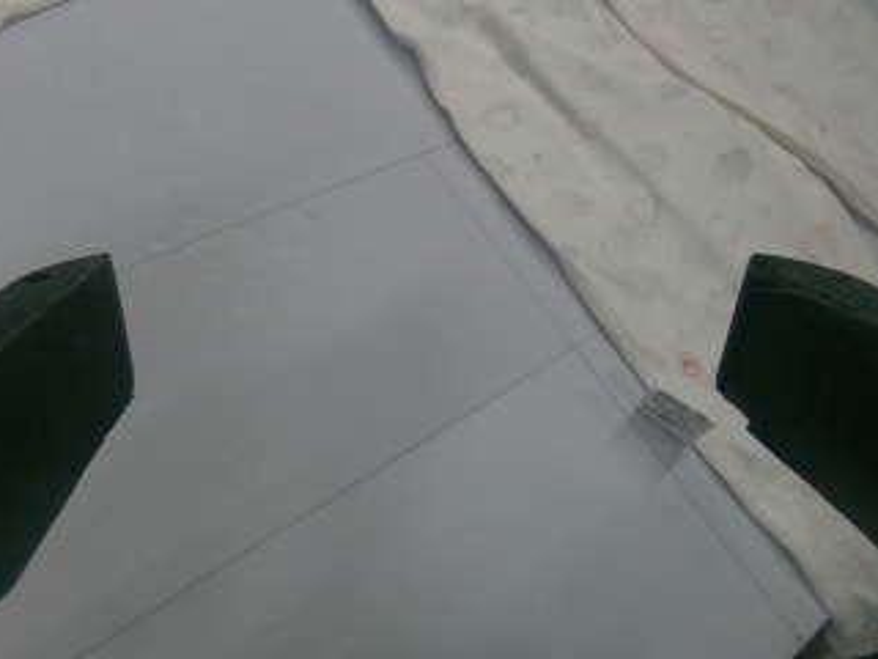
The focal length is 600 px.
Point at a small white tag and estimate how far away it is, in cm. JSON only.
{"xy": [684, 421], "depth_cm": 18.2}
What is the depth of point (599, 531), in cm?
17.6
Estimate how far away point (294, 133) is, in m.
0.222
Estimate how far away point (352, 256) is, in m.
0.202
